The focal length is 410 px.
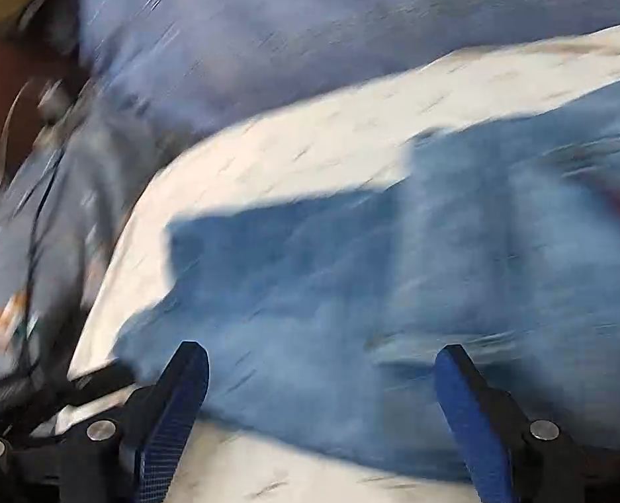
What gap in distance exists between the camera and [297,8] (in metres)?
0.446

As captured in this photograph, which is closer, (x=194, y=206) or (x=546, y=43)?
(x=546, y=43)

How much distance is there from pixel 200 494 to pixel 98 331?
24.4 cm

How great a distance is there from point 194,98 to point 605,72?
558 mm

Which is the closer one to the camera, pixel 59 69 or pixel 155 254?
pixel 155 254

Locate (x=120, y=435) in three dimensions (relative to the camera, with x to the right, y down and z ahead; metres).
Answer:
(-0.040, 0.039, 0.073)

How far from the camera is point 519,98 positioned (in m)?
0.291

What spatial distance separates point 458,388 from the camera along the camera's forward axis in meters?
0.101

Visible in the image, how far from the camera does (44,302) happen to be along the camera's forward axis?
0.442 m

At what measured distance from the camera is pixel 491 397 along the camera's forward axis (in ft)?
0.290

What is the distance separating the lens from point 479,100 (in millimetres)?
315

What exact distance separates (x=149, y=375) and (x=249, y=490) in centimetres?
10.0

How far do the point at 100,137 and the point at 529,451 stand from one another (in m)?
0.695

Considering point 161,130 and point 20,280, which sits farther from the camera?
point 161,130

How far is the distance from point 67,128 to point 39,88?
0.510 ft

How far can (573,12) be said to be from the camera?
0.300 meters

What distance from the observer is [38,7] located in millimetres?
726

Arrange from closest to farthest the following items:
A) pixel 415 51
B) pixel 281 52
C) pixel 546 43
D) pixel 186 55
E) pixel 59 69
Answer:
pixel 546 43
pixel 415 51
pixel 281 52
pixel 186 55
pixel 59 69

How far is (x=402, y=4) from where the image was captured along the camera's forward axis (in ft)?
1.278

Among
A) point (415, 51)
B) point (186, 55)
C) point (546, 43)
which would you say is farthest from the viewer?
point (186, 55)

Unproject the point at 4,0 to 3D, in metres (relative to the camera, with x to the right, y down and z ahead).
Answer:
(-0.791, -0.634, 0.672)

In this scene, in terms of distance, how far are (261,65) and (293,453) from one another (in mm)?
480

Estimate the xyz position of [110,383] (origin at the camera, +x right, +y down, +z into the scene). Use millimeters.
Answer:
(-127, 85, 229)
